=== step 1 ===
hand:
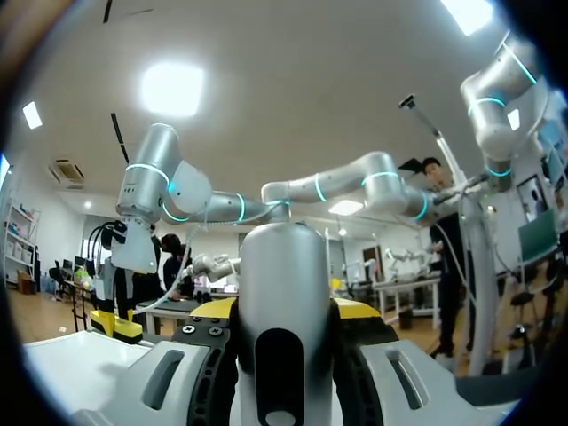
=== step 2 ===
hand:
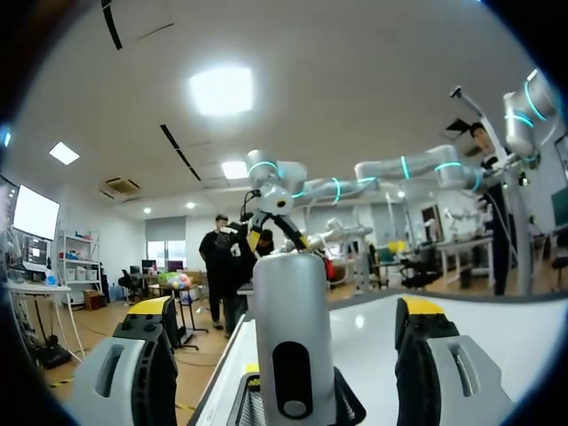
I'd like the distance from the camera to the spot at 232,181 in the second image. Approximately 372 centimeters.
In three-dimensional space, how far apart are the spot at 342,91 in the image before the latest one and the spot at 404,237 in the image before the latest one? I get 389 centimeters.
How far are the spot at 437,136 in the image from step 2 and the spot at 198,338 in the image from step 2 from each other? I get 496 centimeters.
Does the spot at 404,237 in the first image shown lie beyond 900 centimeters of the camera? No.
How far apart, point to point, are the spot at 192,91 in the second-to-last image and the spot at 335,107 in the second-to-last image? Close to 150 centimeters.
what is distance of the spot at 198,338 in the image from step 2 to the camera I'd estimate 185 centimeters.
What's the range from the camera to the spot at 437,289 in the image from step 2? The spot at 437,289 in the image from step 2 sits about 239 centimeters away.
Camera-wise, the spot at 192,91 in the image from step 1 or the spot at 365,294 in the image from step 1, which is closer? The spot at 192,91 in the image from step 1 is in front.
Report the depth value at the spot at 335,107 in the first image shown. Roughly 176 centimeters.
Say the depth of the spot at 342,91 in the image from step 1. 155 centimeters from the camera.
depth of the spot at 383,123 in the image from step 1 The depth is 192 centimeters.
